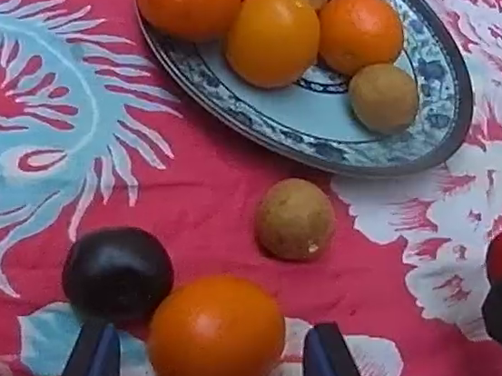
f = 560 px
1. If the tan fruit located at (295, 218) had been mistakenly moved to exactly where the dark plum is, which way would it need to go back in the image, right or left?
right
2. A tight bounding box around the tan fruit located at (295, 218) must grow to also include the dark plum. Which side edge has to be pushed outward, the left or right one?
left
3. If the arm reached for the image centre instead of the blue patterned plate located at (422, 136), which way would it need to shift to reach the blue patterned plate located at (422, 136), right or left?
right
